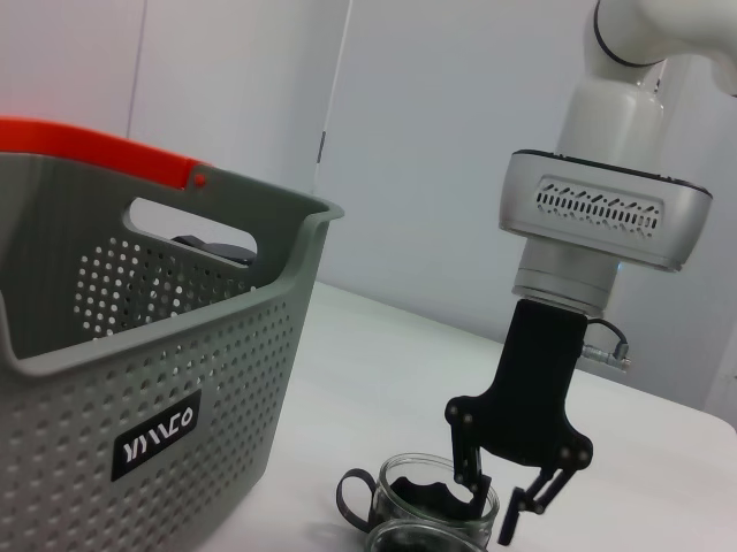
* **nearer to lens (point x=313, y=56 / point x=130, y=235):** Point x=130, y=235.
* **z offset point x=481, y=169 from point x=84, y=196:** 37 cm.
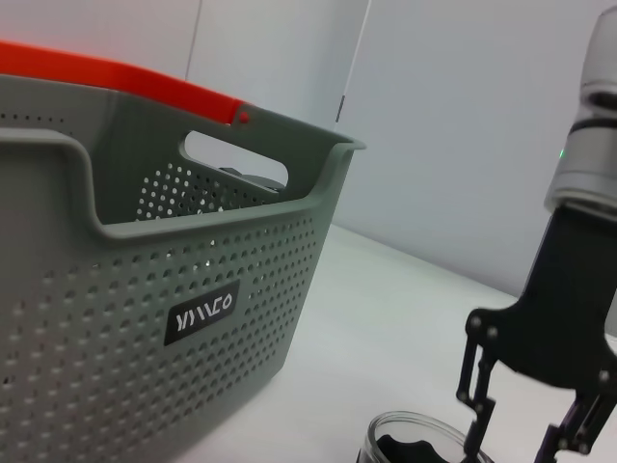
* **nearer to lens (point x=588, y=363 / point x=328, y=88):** Point x=588, y=363.
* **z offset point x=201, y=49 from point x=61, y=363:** 38 cm.
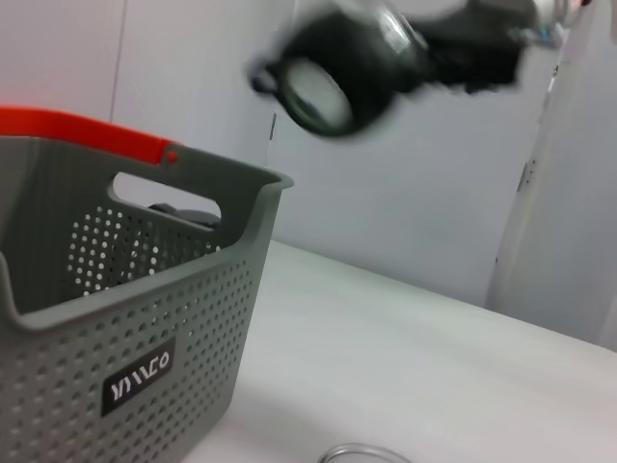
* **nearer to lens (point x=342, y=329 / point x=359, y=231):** Point x=342, y=329.
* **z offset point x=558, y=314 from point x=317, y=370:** 32 cm.
